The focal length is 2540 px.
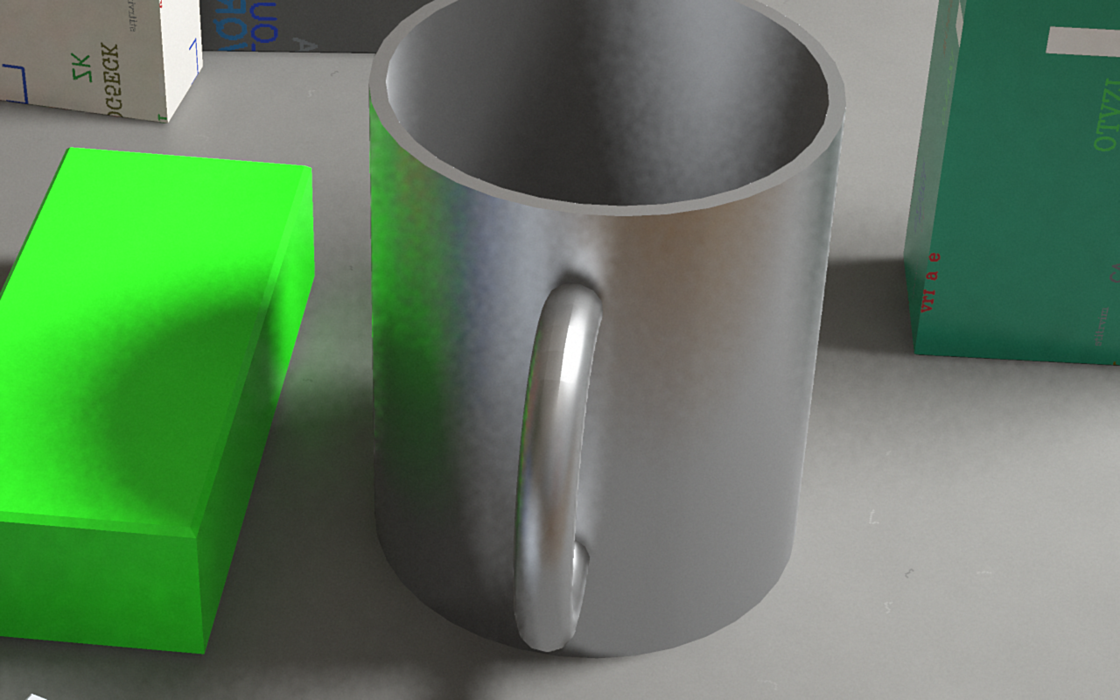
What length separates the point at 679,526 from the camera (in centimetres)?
46.0

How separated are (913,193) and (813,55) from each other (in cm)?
11.7

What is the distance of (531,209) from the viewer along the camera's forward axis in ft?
1.370

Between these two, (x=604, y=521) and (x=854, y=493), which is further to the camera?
(x=854, y=493)

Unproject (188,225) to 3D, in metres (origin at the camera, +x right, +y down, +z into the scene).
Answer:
(-0.077, -0.026, 0.530)

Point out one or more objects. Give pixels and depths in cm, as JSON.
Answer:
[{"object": "mug", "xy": [605, 292], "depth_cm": 42.5}]

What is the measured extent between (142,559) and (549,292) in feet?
0.306

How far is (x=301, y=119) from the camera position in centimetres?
62.3

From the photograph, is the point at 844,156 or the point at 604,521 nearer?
the point at 604,521

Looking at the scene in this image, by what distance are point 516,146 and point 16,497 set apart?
11.9 cm

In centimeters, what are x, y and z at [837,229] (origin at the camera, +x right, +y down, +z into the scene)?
(6.5, -2.8, 59.3)

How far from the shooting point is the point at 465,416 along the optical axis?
450mm

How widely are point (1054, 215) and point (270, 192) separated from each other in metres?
0.165

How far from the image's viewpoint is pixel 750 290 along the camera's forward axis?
17.12 inches

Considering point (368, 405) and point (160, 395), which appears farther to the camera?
point (368, 405)

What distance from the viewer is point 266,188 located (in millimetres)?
542

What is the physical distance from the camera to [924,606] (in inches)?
19.30

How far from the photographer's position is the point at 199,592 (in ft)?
1.516
